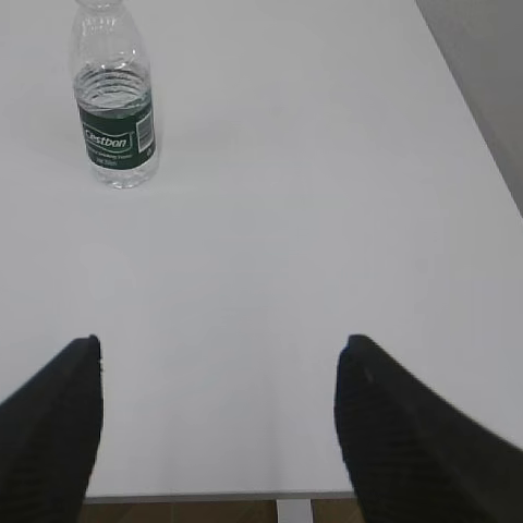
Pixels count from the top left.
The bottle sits 308 mm from the gripper's fingertips.
